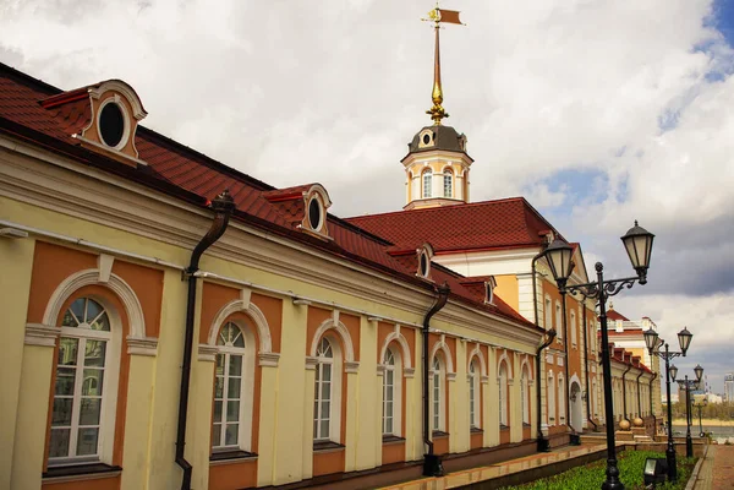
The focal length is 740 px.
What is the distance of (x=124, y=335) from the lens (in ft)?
30.7

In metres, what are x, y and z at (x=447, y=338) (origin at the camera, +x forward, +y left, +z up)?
(18.89, -2.05, -2.39)

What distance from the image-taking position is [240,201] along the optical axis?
1270 centimetres

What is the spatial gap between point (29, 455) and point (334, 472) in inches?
270

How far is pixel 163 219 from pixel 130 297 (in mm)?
1133

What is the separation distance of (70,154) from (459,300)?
1238 cm

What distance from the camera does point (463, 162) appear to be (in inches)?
1483

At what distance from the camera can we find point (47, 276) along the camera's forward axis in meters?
8.32

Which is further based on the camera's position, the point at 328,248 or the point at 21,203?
the point at 328,248

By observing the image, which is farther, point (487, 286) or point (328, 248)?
point (487, 286)

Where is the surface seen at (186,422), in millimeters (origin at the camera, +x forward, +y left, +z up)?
(10094, 2463, -2413)

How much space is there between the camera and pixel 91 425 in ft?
29.3

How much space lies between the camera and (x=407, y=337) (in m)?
16.9

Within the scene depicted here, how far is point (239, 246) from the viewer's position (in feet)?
36.9

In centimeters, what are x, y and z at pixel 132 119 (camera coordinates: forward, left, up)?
(961, 304, 163)

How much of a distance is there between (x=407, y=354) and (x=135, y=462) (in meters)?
8.44

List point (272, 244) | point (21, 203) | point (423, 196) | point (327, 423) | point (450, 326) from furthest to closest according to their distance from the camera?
1. point (423, 196)
2. point (450, 326)
3. point (327, 423)
4. point (272, 244)
5. point (21, 203)

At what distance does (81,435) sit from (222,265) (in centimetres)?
321

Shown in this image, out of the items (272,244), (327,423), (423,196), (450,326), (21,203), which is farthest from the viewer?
(423,196)

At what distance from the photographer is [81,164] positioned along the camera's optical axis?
8.46 metres

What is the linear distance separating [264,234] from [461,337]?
9.47 m

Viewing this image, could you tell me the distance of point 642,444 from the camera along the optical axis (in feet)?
92.4

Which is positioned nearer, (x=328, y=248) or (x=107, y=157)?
(x=107, y=157)
